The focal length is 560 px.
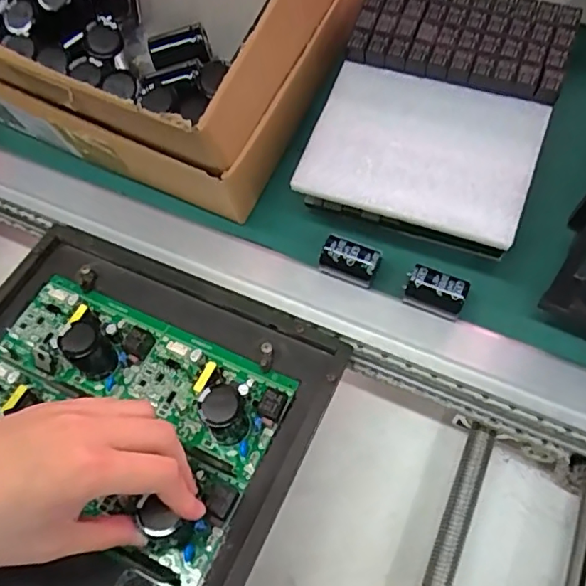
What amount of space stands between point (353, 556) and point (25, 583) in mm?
233

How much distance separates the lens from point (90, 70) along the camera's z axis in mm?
403

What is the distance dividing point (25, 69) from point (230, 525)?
337 mm

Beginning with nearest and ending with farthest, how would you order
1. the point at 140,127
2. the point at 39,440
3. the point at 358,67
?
the point at 39,440, the point at 140,127, the point at 358,67

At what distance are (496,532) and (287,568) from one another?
16.8 cm

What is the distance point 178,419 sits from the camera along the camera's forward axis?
0.39m

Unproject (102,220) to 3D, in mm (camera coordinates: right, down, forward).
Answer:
(-162, -62, 477)

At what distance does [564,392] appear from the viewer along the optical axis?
15.40 inches

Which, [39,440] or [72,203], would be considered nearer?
[39,440]

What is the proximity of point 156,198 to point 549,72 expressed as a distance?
32.0 cm

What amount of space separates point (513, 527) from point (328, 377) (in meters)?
0.21

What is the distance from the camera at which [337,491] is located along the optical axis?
18.30 inches

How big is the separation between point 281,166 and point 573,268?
0.771ft

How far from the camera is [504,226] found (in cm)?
37.1

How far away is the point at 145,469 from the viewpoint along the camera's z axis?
284mm

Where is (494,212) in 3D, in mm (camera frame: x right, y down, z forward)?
(135, -54, 376)

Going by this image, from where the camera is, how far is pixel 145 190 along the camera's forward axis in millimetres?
485

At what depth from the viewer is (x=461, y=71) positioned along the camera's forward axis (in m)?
0.41

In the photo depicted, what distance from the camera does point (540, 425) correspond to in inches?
15.45

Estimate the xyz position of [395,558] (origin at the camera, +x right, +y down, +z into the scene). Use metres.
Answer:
(0.080, 0.206, 0.436)

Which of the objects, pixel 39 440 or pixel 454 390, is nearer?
pixel 39 440

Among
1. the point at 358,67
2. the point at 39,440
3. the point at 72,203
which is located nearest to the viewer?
the point at 39,440

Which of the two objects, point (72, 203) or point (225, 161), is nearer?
point (225, 161)
